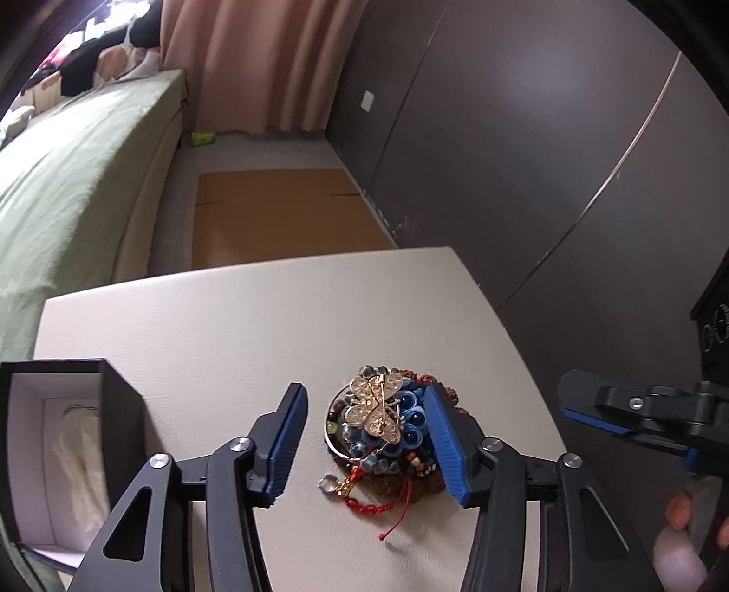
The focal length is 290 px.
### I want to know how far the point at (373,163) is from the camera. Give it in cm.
109.9 cm

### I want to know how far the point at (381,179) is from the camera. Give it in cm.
106.7 cm

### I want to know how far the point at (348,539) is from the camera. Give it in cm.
12.4 cm

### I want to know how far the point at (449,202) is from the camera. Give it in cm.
77.8 cm

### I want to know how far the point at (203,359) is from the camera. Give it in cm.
16.9 cm

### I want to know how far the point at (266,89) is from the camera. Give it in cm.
106.9 cm

